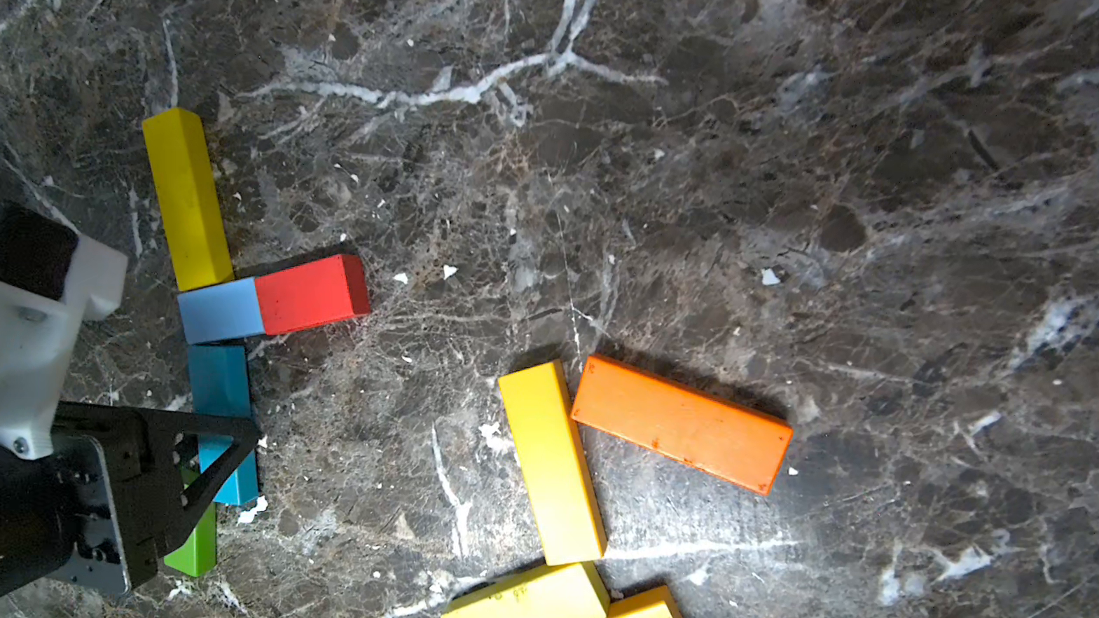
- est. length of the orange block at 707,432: 8.7 centimeters
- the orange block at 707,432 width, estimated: 2.9 centimeters
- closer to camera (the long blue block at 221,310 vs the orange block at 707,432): the orange block
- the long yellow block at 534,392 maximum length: 8.8 centimeters
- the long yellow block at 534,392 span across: 3.1 centimeters
